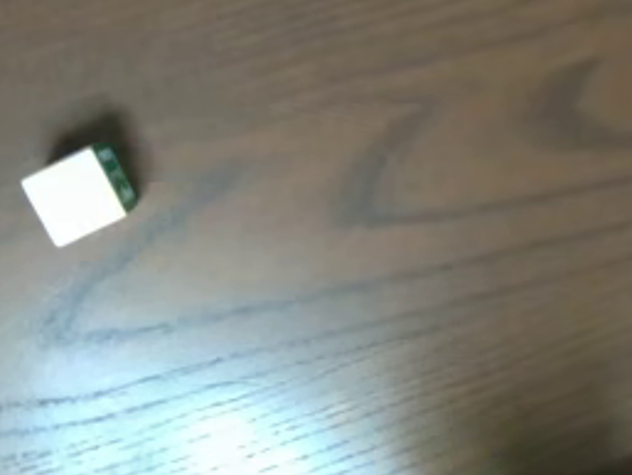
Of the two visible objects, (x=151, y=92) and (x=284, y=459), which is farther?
(x=284, y=459)

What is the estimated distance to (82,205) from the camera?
1.032ft

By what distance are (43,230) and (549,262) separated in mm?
221

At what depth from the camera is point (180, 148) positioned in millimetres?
341

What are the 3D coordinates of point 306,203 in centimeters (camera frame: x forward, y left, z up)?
(34.6, 0.4, 1.5)

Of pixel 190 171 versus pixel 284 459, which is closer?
pixel 190 171

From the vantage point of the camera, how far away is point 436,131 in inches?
13.42

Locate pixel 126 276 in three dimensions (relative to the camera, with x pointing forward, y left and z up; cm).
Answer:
(35.1, 8.1, -1.7)

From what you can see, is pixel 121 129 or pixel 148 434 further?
pixel 148 434

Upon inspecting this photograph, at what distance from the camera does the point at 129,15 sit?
0.330 meters

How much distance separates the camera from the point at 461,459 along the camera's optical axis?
371 millimetres

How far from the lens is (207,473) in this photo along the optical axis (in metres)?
0.370

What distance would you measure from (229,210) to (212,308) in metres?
0.044

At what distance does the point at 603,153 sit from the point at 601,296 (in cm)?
6.5

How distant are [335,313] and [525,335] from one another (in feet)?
0.286

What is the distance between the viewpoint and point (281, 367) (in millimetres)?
360

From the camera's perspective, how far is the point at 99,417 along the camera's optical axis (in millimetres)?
363

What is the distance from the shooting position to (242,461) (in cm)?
36.9

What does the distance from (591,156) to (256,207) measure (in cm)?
14.8

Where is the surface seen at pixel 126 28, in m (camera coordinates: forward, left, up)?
(0.331, 0.077, 0.086)

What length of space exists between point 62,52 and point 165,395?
0.502 feet
